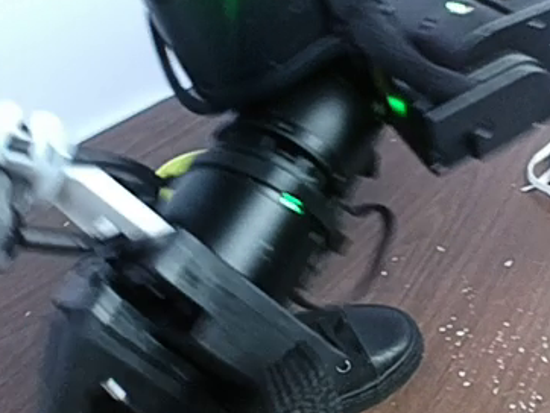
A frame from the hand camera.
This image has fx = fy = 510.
Is point (383, 400) further away from the camera than point (221, 169)?
Yep

Tell me whether point (137, 281) is closer to the camera than point (155, 85).
Yep

How far back from the lens is point (439, 328)? Tell me briefly.
Close to 404 mm.

